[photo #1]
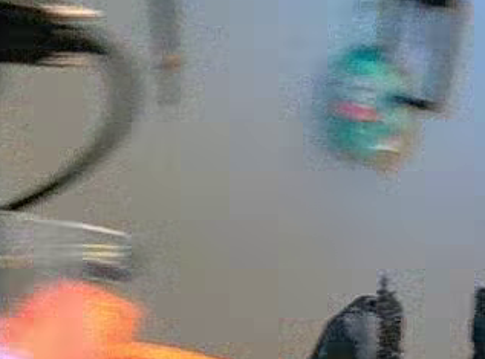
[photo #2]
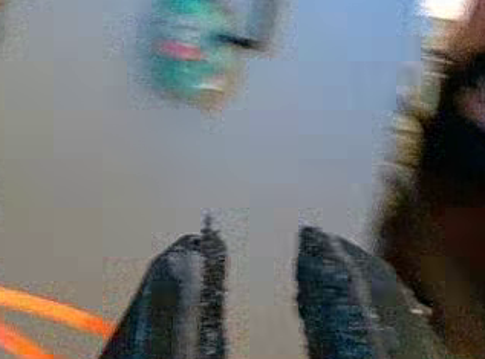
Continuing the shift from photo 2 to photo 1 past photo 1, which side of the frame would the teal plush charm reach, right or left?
Right.
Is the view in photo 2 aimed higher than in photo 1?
No.
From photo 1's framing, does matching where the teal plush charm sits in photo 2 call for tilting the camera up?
No.
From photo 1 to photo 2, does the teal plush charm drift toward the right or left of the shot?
Left.
